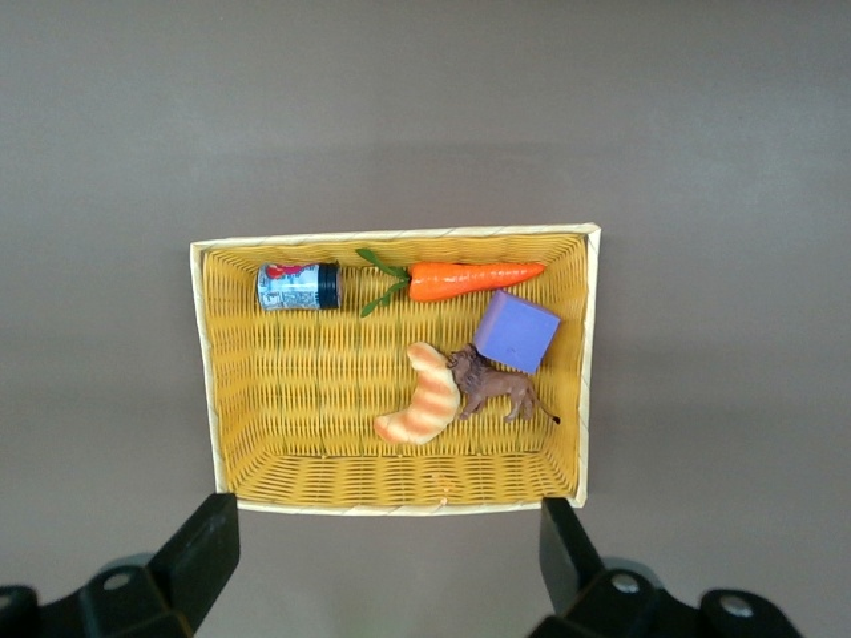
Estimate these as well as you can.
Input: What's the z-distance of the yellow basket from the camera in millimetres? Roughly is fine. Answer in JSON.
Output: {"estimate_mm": 574}
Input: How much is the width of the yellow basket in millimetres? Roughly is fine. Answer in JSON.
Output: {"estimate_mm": 382}
